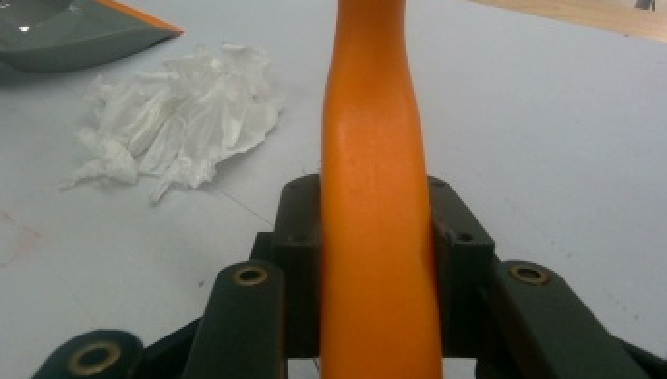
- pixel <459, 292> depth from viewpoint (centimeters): 7.6
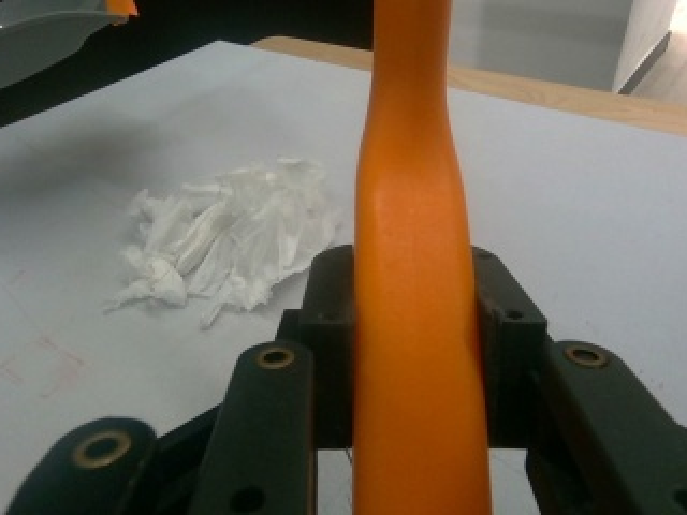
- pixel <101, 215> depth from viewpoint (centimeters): 35.9
